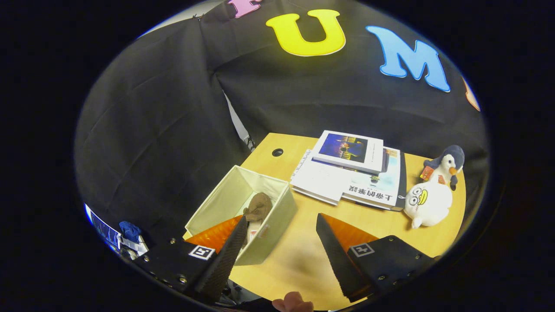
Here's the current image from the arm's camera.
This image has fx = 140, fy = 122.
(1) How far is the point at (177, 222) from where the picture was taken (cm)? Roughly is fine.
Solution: approx. 67 centimeters
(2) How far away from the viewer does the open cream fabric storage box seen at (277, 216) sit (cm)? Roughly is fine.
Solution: approx. 30 centimeters
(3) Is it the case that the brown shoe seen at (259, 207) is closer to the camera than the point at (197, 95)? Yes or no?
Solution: yes
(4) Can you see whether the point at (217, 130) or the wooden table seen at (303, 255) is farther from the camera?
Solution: the point at (217, 130)
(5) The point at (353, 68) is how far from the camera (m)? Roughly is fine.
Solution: approx. 0.36 meters
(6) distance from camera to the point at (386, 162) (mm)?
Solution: approx. 362 millimeters
